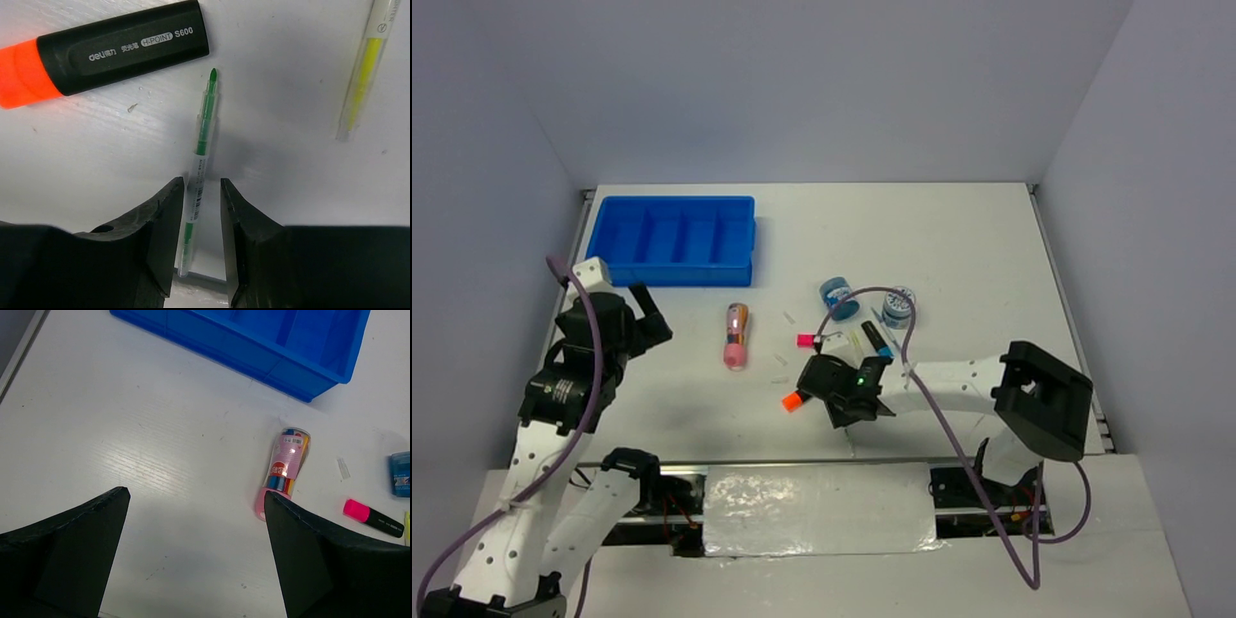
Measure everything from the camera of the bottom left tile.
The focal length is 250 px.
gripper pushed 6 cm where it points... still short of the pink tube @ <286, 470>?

yes

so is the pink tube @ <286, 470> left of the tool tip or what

no

